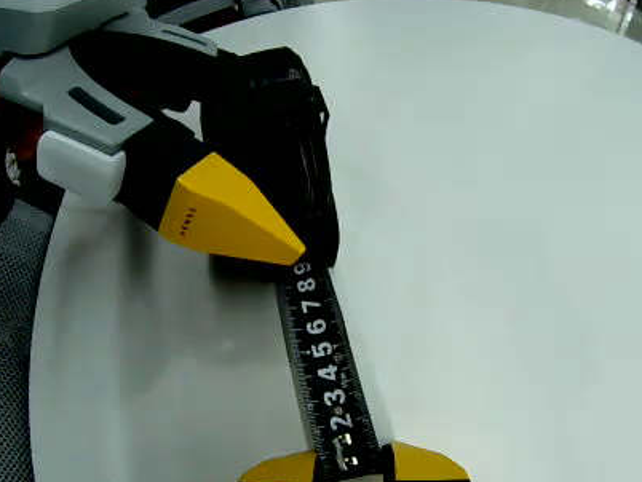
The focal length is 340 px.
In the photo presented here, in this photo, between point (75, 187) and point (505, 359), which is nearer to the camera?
point (75, 187)

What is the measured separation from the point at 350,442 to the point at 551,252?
0.143m

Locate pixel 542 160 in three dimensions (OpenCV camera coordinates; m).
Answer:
(0.147, -0.060, 0.190)

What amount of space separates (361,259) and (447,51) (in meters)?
0.244

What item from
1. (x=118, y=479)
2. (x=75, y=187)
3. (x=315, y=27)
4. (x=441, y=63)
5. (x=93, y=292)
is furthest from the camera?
(x=315, y=27)

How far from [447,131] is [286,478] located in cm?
21.4

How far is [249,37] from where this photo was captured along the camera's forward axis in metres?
0.342

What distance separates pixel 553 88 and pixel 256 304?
12.33 inches

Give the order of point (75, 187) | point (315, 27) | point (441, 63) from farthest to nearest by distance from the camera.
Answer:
point (315, 27)
point (441, 63)
point (75, 187)

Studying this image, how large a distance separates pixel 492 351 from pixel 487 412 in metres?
0.028

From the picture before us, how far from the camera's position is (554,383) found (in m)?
0.118

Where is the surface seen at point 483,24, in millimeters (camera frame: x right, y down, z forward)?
(187, -276, 321)

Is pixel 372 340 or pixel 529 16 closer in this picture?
pixel 372 340

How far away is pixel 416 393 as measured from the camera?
0.127 meters

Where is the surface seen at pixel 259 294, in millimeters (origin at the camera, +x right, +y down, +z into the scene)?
(-30, 26, 161)

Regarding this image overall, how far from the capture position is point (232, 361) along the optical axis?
0.145 meters

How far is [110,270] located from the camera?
18.2 centimetres

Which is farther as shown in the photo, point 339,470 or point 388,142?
point 388,142

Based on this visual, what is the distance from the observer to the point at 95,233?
20.2 centimetres

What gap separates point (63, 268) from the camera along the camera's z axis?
0.629 ft

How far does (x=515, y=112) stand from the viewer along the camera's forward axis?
0.716 ft

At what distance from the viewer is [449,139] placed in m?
0.204

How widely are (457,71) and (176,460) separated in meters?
0.337
